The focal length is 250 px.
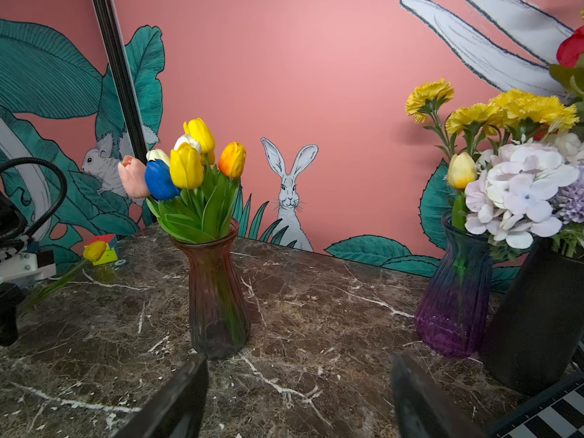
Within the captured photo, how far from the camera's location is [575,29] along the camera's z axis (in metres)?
0.411

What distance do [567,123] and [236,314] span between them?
0.501 m

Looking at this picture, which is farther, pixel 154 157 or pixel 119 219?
pixel 119 219

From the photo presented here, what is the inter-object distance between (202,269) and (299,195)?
40.8 cm

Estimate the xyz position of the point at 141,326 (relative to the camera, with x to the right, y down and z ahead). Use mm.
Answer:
(-297, 198, 485)

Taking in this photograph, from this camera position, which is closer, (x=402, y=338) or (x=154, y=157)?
(x=154, y=157)

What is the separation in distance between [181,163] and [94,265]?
1.989ft

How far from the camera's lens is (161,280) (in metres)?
0.610

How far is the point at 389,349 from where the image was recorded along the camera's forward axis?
0.434 metres

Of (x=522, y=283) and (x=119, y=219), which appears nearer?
(x=522, y=283)

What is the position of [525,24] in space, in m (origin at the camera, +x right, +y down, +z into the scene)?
(0.415, -0.322, 0.432)

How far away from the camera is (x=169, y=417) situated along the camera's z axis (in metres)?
0.068

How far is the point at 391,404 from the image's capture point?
350 millimetres

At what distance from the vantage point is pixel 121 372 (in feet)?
1.317

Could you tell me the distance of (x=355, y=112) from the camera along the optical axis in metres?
0.586

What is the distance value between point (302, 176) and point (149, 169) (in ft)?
1.520

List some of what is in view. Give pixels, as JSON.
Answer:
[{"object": "brown glass vase", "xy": [216, 299]}]

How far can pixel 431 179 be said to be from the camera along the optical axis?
57.2 cm
